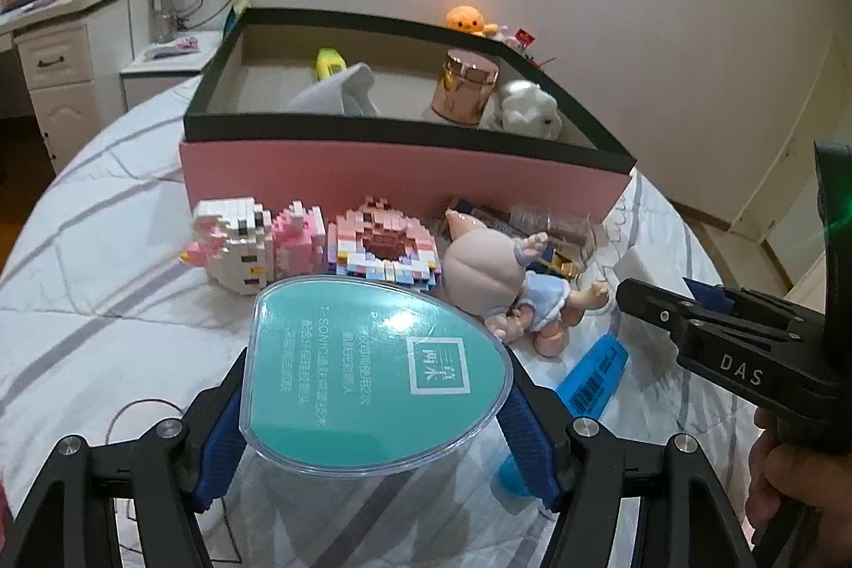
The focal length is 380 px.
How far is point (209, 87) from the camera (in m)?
0.178
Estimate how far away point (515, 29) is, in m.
1.181
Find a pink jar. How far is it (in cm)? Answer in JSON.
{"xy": [468, 81], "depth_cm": 26.4}
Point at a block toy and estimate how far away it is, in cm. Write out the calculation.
Location: (299, 237)
Edge pixels: (272, 241), (326, 238)
Apparent size = sqrt((326 - 272)^2 + (241 - 238)^2) = 54 px
Real size: about 2.1 cm
Distance = focal length * real size / apparent size = 380 * 2.1 / 54 = 14.8 cm
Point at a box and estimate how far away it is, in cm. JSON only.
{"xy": [242, 146], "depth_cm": 15.4}
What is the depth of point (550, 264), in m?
0.180
